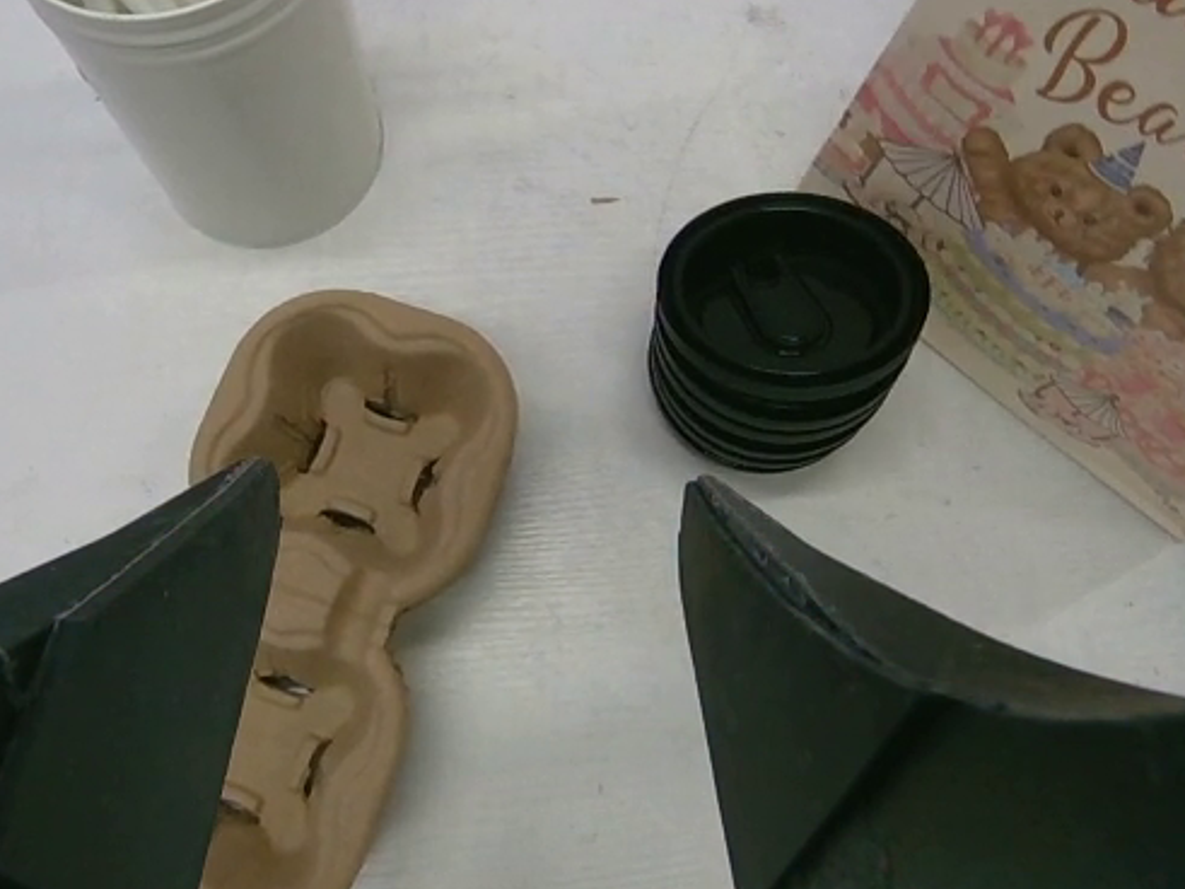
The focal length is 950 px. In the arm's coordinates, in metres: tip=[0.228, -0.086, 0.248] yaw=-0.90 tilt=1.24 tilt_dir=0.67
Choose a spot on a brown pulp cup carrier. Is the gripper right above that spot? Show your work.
Brown pulp cup carrier: pixel (380, 407)
Spot straight below the gripper: (502, 635)
Offset right in the picture ~ -0.048 m
Offset up in the picture ~ 0.086 m
Picture right, in the arm's axes = (cos(yaw), sin(yaw)) = (cos(-0.90), sin(-0.90)) = (0.622, -0.783)
Picture up, in the arm's axes = (-sin(yaw), cos(yaw)) = (0.783, 0.622)
Move = offset right * picture right + offset up * picture up = -0.048 * (0.622, -0.783) + 0.086 * (0.783, 0.622) = (0.037, 0.091) m
Goal = tip + move = (0.228, -0.086) + (0.037, 0.091) = (0.265, 0.005) m
Distance to move = sqrt(0.037**2 + 0.091**2) = 0.098 m
Lined up (within 0.02 m)? 0.098 >= 0.02, so no
